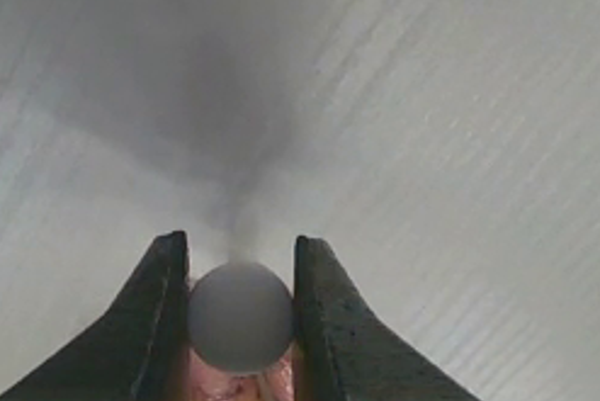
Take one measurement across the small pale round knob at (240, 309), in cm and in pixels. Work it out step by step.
Actual size ≈ 1.5 cm
Endpoints: (240, 263), (240, 373)
Apparent size = 373 - 263 = 110 px
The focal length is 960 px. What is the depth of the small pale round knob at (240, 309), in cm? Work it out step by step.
Depth = focal length * actual size / apparent size = 960 * 1.5 / 110 = 13.1 cm
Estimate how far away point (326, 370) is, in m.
0.092
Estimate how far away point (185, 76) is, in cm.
14.3
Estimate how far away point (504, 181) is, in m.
0.159
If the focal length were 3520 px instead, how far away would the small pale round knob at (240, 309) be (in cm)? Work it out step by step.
Depth = focal length * actual size / apparent size = 3520 * 1.5 / 110 = 48.0 cm
